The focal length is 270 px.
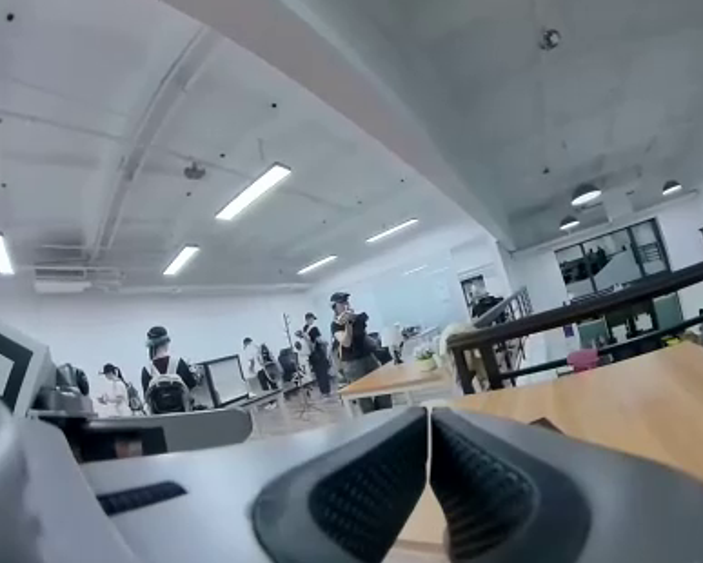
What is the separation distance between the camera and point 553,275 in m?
5.425

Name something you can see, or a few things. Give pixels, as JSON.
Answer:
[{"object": "desk", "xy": [694, 409]}]

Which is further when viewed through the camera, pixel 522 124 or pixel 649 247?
pixel 649 247

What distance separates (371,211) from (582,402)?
235.01 inches

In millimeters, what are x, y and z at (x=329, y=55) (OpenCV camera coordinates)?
(-132, -852, 896)

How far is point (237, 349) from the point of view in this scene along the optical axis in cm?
607.5

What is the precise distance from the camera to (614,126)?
9.450 feet

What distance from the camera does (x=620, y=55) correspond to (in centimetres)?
166.1

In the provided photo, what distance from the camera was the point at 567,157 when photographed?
386.1 centimetres

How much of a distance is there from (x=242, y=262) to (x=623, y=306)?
23.740ft

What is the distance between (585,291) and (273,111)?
7110mm

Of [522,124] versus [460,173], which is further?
[522,124]

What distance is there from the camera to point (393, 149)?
5.251 ft

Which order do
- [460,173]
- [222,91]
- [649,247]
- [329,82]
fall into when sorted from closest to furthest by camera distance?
[329,82] < [460,173] < [222,91] < [649,247]

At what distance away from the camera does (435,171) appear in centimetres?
193.5

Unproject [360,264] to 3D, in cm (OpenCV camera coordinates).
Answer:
(21.7, -42.9, 688.1)

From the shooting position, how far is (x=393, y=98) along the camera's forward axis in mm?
1255

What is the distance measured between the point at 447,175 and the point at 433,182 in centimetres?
13.7
